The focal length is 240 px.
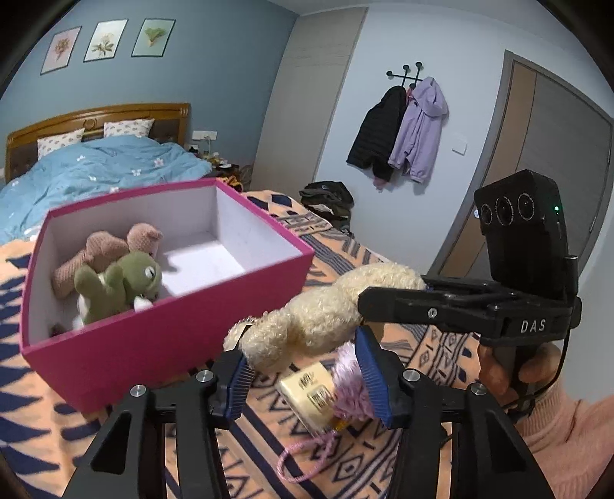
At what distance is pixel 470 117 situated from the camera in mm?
942

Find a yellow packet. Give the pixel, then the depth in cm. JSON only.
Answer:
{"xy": [311, 395], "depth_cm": 20.1}

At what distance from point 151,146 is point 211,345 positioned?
5.489 ft

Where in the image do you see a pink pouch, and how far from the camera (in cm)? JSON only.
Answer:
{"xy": [349, 388], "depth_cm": 19.3}

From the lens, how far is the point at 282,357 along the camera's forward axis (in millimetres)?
90

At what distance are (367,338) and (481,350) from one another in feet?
0.396

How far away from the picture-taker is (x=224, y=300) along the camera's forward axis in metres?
0.186

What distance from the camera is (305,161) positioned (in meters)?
1.881

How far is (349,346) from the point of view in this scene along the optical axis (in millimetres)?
228

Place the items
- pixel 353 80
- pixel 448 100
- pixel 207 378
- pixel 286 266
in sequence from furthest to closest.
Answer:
1. pixel 353 80
2. pixel 448 100
3. pixel 286 266
4. pixel 207 378

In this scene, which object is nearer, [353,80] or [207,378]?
[207,378]

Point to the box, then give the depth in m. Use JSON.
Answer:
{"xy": [154, 342], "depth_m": 0.148}

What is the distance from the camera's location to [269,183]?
2.255 m

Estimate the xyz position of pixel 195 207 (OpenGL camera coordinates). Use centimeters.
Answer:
(-19.1, 10.7, -35.5)

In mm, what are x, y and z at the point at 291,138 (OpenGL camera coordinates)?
(-160, 1204, -1907)

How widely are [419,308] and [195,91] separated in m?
2.302

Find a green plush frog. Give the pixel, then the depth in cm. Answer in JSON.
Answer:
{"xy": [119, 284], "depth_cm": 19.0}

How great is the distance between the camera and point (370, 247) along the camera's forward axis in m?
1.697

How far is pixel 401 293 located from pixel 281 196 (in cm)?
59.9

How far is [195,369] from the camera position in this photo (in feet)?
0.680

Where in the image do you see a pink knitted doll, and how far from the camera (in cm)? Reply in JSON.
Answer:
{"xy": [108, 250], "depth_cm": 21.1}

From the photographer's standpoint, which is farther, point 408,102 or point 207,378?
point 408,102
